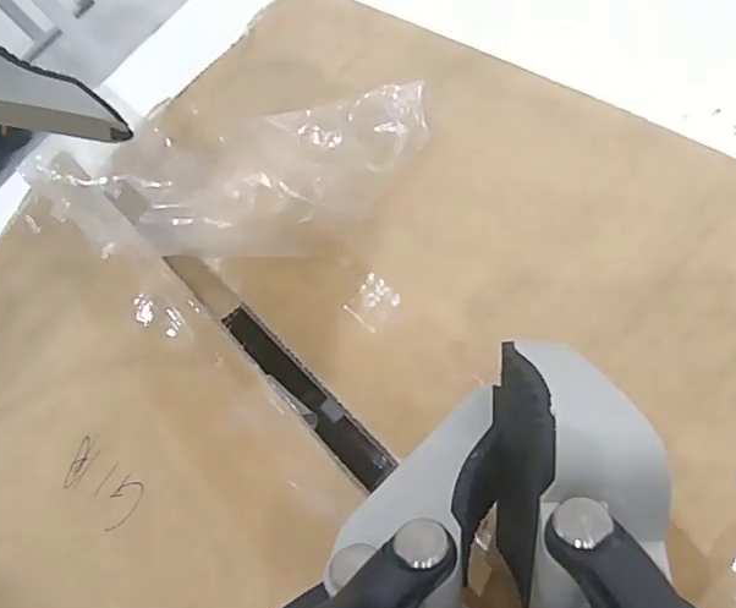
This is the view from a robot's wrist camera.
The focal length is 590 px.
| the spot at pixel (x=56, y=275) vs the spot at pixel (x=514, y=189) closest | spot at pixel (x=514, y=189) |
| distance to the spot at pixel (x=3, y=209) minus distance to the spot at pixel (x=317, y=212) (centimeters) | 50.1 |
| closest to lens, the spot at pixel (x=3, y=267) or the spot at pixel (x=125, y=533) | spot at pixel (x=125, y=533) |
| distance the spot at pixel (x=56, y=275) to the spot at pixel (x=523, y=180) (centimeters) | 17.9 |
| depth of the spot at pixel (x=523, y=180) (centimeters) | 17.3 |
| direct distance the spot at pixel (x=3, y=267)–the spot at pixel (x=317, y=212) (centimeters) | 14.7 |
